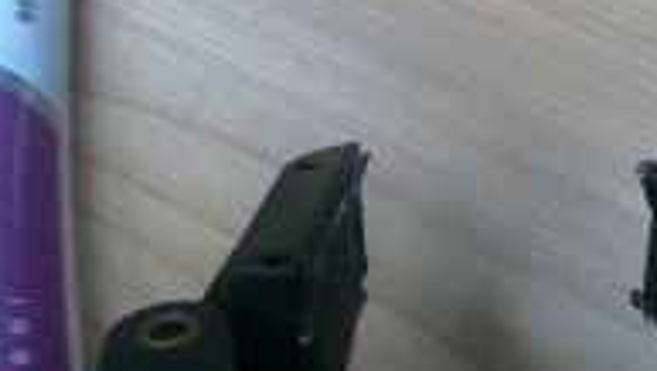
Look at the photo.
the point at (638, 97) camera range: 14.5 centimetres
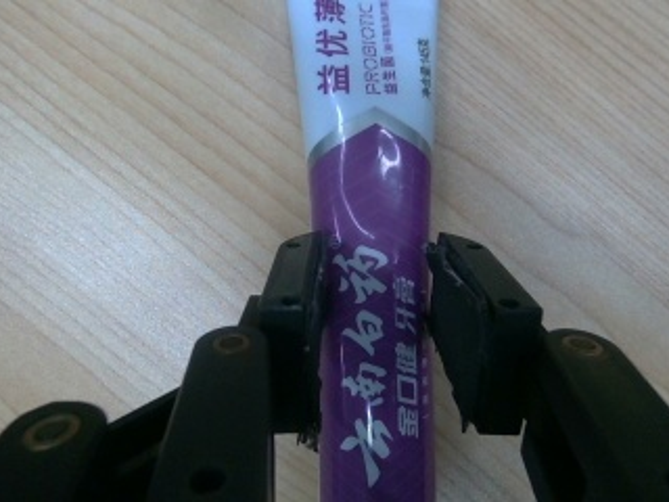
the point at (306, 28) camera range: 11.6 centimetres
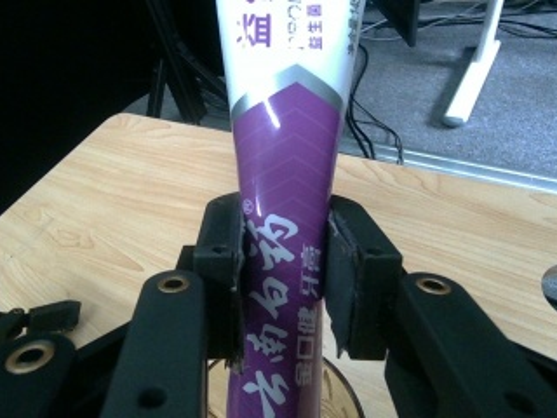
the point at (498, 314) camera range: 26.6 centimetres
